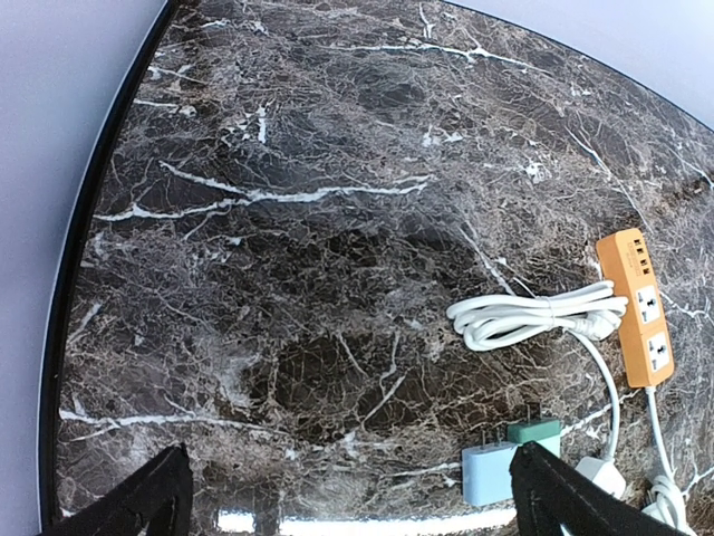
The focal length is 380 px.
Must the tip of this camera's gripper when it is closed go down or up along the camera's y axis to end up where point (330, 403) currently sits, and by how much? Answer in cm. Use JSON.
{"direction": "down", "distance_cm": 4.2}

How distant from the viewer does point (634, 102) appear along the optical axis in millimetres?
426

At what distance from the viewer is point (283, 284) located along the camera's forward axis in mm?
279

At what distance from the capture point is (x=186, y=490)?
0.088 m

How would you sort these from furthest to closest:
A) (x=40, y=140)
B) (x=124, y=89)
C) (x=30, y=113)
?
(x=124, y=89) > (x=40, y=140) > (x=30, y=113)

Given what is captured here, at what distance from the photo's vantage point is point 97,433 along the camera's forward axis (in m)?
0.227

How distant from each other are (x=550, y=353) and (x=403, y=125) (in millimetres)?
245

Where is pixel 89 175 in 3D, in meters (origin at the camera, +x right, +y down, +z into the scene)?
(-0.259, -0.094, 0.317)

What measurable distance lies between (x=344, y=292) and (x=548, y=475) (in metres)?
0.221

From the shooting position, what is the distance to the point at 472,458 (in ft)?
0.807

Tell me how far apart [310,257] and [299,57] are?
0.677 ft

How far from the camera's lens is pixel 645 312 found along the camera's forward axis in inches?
11.59

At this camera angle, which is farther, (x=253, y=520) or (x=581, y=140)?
(x=581, y=140)

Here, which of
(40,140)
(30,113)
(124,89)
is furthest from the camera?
(124,89)

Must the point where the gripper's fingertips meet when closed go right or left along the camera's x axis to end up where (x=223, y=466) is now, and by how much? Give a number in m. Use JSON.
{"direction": "left", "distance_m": 0.091}

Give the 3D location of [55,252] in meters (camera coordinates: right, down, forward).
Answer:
(-0.268, -0.015, 0.280)

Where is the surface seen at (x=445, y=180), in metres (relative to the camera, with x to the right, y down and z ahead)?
(0.086, -0.078, 0.325)

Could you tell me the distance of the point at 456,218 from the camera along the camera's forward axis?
1.039 feet

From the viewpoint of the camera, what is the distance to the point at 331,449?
0.254 meters

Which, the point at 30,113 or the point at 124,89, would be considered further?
the point at 124,89

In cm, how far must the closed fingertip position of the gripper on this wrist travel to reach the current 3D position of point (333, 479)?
18.4

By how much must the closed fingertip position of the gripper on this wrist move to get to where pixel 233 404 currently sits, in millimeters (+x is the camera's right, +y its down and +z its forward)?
(-83, 42, 159)

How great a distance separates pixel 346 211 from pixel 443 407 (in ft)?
0.559

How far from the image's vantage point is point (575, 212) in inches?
13.51

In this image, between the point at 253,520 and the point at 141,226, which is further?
the point at 141,226

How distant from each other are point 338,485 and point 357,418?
5.3cm

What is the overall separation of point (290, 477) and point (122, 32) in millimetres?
460
